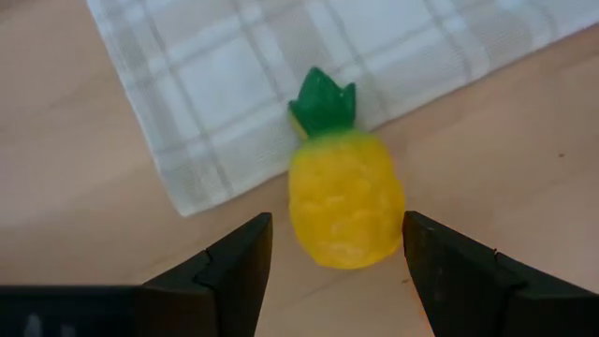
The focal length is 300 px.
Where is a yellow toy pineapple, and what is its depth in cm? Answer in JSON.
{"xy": [346, 192], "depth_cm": 10.8}
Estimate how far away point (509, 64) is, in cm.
13.9
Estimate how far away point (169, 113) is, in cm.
14.1
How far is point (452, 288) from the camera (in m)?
0.074
